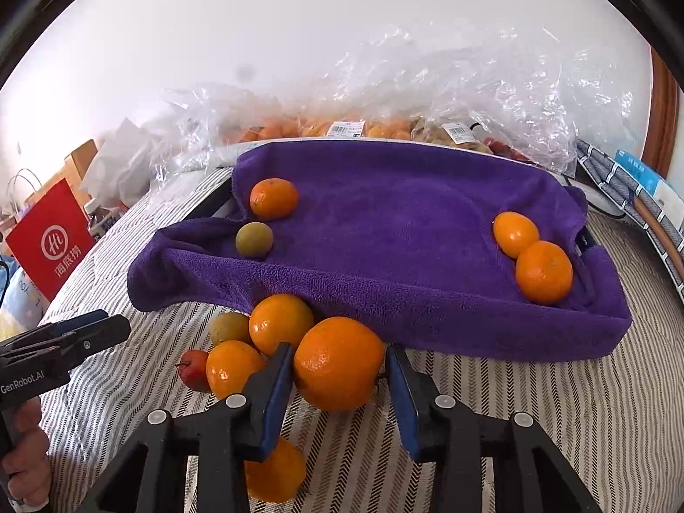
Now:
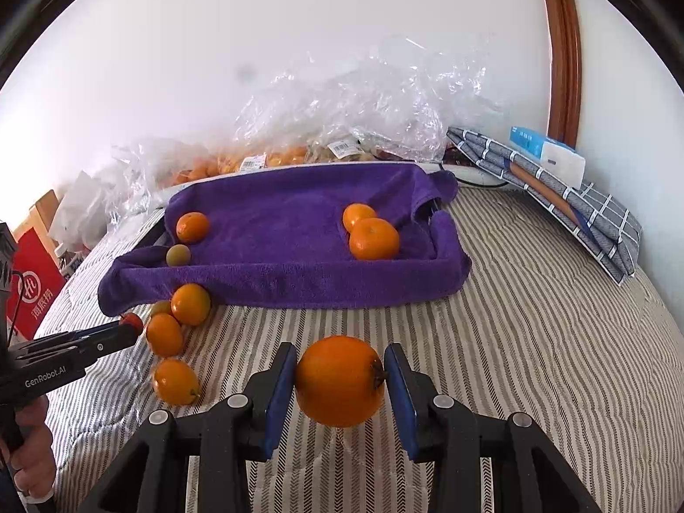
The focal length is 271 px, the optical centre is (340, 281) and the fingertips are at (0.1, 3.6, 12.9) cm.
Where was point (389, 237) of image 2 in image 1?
[567, 274]
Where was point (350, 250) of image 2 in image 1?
[517, 282]
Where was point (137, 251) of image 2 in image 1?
[191, 224]
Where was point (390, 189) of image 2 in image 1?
[526, 197]
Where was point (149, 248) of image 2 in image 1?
[208, 221]
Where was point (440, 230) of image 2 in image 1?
[603, 273]
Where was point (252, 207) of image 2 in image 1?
[355, 184]
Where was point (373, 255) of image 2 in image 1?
[550, 294]
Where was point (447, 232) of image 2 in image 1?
[612, 276]
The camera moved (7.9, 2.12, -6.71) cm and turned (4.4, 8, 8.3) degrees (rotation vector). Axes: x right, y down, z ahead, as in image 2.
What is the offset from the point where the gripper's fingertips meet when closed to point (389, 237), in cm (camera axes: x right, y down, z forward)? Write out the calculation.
Match in image 1: (567, 274)
Lens distortion: too large to triangulate
Depth ~ 20.5 cm
Right of the camera = (x - centre x) * depth / focal length = (389 - 340) * 20.5 / 271 = 3.7 cm
Down from the camera = (y - centre y) * depth / focal length = (237 - 281) * 20.5 / 271 = -3.3 cm
From the fingertips = (right, down, depth) - fingertips = (3.7, -3.3, 20.5) - (0.1, 3.6, 12.9) = (3.6, -6.9, 7.6) cm
Between the fingers? no
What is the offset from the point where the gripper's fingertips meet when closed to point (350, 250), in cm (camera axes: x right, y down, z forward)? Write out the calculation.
Match in image 1: (517, 282)
Lens distortion: too large to triangulate
Depth ~ 22.0 cm
Right of the camera = (x - centre x) * depth / focal length = (350 - 340) * 22.0 / 271 = 0.8 cm
Down from the camera = (y - centre y) * depth / focal length = (250 - 281) * 22.0 / 271 = -2.5 cm
From the fingertips = (right, down, depth) - fingertips = (0.8, -2.5, 22.0) - (0.1, 3.6, 12.9) = (0.7, -6.1, 9.1) cm
Between the fingers? no
